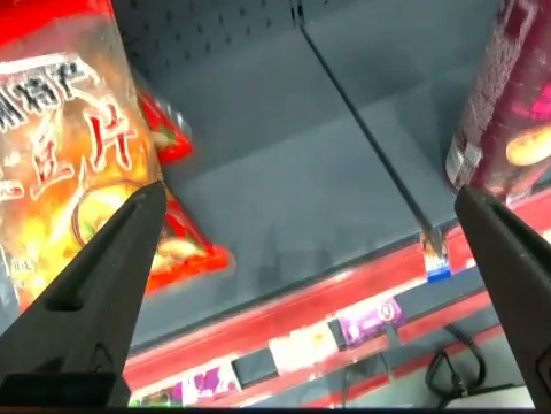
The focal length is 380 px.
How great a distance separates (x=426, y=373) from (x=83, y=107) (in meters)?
1.027

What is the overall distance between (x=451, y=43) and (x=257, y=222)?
26.4cm

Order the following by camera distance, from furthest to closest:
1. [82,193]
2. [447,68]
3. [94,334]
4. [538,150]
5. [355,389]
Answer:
[355,389]
[447,68]
[82,193]
[538,150]
[94,334]

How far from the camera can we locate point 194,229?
1.021ft

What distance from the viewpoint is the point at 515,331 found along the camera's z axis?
9.6cm

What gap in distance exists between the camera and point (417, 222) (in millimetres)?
294

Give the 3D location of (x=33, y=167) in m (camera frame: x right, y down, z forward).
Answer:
(-0.178, -0.029, 0.283)

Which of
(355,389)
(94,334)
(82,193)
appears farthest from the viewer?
(355,389)

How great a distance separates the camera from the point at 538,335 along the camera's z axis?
0.087 m

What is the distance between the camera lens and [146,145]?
0.965 feet

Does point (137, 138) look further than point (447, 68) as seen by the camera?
No

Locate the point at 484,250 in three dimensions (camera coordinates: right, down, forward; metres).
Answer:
(0.062, 0.013, 0.109)

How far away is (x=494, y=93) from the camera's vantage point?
8.18 inches

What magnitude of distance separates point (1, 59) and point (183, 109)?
17.3 cm

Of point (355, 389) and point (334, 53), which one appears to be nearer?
point (334, 53)

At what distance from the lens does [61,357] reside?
0.071 meters

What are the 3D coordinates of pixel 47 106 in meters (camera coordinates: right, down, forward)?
(-0.163, -0.072, 0.275)

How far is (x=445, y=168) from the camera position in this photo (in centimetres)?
30.3

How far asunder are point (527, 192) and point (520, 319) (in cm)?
21.9

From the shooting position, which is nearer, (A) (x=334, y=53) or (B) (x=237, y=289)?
(B) (x=237, y=289)

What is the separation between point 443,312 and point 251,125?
0.494m

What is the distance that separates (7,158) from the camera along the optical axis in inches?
11.37

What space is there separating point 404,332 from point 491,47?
557mm
